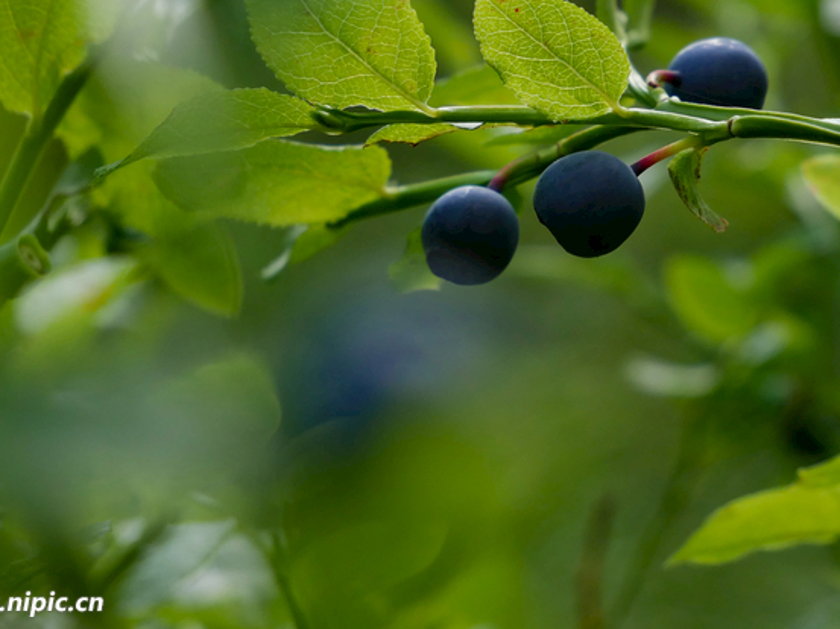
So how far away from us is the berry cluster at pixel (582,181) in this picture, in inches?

about 3.0 in

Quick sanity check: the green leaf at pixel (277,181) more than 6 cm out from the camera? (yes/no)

yes

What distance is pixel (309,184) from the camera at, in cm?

about 8.2 cm

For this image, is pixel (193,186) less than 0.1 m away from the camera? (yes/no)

yes

